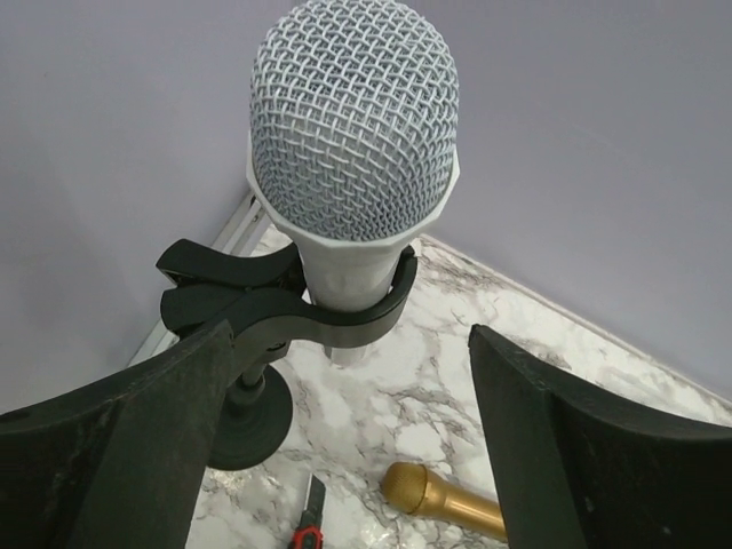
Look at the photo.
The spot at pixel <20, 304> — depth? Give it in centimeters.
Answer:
About 23.9 centimeters
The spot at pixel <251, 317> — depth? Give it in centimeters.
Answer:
About 16.2 centimeters
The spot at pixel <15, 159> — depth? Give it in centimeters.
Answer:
About 18.9 centimeters
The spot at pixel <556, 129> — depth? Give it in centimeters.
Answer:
About 42.7 centimeters
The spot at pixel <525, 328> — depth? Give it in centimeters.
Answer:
About 59.9 centimeters
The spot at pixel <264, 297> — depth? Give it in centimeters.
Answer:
About 16.5 centimeters
